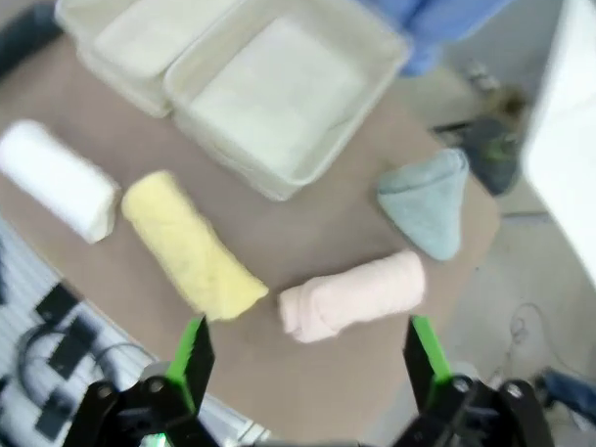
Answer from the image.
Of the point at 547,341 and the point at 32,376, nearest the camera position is the point at 32,376.
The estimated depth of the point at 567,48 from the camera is 77.6 centimetres.
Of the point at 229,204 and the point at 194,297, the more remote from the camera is the point at 229,204.
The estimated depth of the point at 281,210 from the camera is 54.3 centimetres.
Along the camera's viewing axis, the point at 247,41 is 52.1 centimetres out.
